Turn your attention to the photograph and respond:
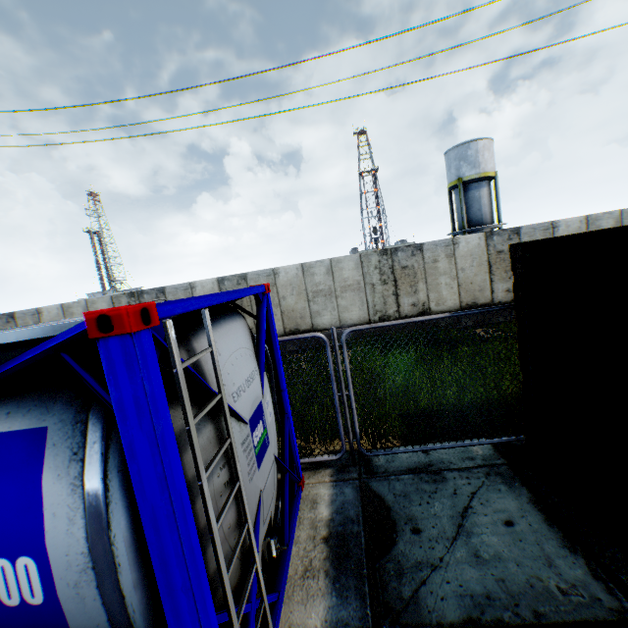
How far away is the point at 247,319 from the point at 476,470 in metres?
10.7

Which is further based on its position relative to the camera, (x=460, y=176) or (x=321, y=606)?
(x=460, y=176)

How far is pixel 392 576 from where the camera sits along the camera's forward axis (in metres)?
3.09

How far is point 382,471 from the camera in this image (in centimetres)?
468

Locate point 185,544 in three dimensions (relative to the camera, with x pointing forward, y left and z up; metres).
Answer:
(1.65, 0.67, -1.21)

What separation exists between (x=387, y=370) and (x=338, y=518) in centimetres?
525

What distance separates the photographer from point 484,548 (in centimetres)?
322

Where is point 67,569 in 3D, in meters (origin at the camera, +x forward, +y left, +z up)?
(1.74, 1.37, -1.42)

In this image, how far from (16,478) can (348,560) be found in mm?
3075

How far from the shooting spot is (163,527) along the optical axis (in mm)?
1617

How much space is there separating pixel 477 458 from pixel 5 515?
5.12 metres

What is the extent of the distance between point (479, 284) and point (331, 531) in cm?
1154

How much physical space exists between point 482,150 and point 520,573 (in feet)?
107

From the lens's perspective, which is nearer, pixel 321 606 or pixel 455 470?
pixel 321 606

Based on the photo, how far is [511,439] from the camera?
4645 mm

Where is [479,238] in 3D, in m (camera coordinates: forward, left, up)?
(12.34, -6.50, 2.95)

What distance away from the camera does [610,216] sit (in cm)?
1186

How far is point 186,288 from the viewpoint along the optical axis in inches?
534

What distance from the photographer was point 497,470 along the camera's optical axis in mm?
4305

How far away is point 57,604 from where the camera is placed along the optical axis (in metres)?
1.78

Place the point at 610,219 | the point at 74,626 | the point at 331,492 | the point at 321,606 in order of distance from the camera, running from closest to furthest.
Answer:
the point at 74,626 → the point at 321,606 → the point at 331,492 → the point at 610,219

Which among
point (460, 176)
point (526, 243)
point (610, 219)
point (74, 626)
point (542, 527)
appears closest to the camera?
point (74, 626)

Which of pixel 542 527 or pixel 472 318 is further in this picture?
pixel 472 318
